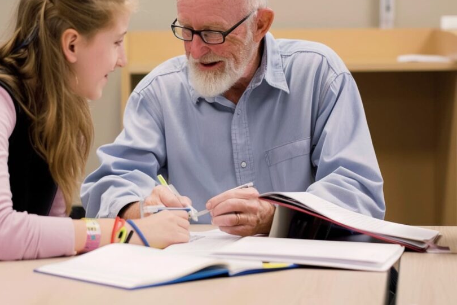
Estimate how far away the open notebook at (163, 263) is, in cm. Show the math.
Endpoints: (38, 267), (290, 267)
Actual span ≈ 36.8 cm
Apparent span = 290 − 38 = 252 px
Focal length ≈ 700 px
Depth = focal length × actual span / apparent span = 700 × 36.8 / 252 = 102.2 cm
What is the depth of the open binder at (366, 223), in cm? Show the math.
Endpoints: (260, 194), (450, 250)
Actual span ≈ 35.3 cm
Apparent span = √((450 − 260)² + (250 − 194)²) = 198 px
Depth = focal length × actual span / apparent span = 700 × 35.3 / 198 = 124.8 cm
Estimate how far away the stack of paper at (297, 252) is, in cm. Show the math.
Endpoints: (218, 248), (400, 258)
Actual span ≈ 29.1 cm
Apparent span = √((400 − 218)² + (258 − 248)²) = 182 px
Depth = focal length × actual span / apparent span = 700 × 29.1 / 182 = 111.9 cm
